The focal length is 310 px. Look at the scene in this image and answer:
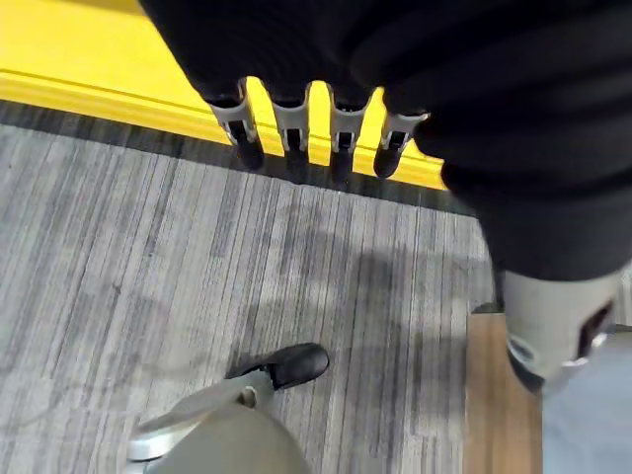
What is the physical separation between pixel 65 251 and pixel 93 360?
0.700 ft

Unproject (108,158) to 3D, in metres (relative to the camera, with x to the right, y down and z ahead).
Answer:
(-0.431, -0.193, 0.623)

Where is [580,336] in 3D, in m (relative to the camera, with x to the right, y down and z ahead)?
(0.061, 0.019, 0.074)

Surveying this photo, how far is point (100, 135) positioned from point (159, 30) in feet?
2.380

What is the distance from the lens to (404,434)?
22.35 inches

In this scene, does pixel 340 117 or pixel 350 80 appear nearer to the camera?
pixel 350 80

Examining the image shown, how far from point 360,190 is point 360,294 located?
218 mm

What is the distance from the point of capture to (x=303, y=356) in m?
0.574

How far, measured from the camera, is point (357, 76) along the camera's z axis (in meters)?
0.067

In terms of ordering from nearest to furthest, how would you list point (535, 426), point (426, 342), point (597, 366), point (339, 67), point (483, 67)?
point (483, 67) < point (339, 67) < point (597, 366) < point (535, 426) < point (426, 342)

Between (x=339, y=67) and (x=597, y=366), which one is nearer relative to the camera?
(x=339, y=67)

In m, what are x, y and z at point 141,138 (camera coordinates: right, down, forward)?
(-0.370, -0.237, 0.634)

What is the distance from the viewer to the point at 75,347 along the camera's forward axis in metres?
0.556

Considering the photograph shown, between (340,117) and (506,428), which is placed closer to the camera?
(340,117)

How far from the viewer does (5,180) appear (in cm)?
60.7

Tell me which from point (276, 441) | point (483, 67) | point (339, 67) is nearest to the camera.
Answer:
point (483, 67)

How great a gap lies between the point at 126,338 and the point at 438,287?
0.596 m

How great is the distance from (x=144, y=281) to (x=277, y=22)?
629mm

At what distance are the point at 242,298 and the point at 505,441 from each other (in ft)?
1.686

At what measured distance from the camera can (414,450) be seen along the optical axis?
0.562 meters

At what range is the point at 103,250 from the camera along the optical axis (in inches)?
23.39

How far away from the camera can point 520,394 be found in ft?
1.682

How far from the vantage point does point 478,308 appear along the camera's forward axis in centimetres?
61.6
